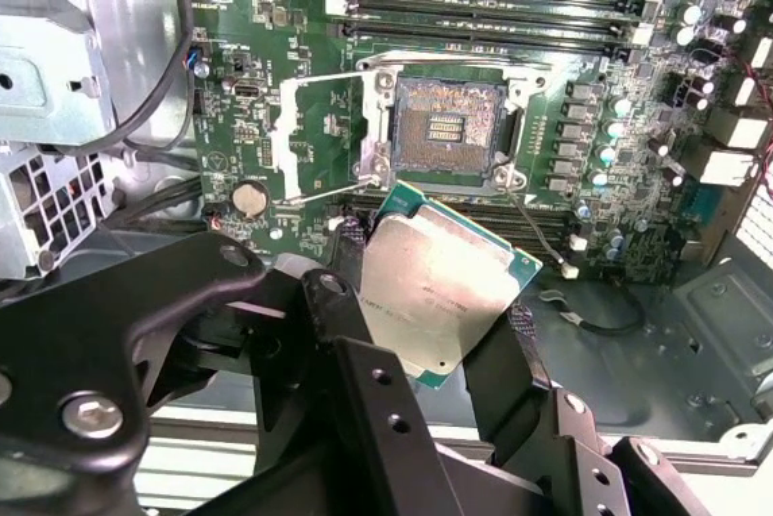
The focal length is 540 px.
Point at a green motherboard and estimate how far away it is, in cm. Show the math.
Location: (572, 107)
Edges: (197, 141), (715, 141)
Apparent size = 715 - 197 = 518 px
Physical size ≈ 28.9 cm
Depth = focal length * physical size / apparent size = 540 * 28.9 / 518 = 30.1 cm
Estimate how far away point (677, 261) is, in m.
0.334
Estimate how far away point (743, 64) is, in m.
0.261
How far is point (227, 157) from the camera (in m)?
0.314
